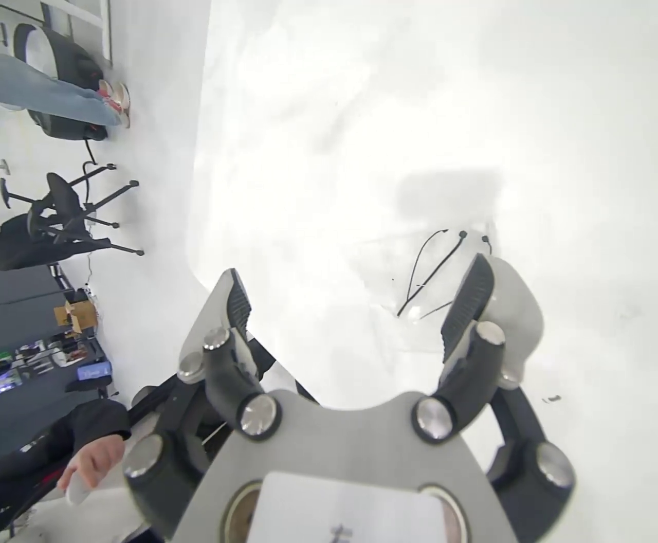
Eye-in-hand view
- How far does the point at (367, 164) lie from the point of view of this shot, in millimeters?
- Roughly 201 millimeters from the viewpoint.
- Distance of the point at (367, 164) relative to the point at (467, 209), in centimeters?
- About 9.0 centimeters.
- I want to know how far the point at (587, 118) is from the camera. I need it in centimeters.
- Maybe 13.2 centimeters.
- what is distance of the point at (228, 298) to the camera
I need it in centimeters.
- Its depth is about 9.6 centimeters.
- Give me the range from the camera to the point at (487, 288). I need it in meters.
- The camera is 0.082 meters from the point at (487, 288).
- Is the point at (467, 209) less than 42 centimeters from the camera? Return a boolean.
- True
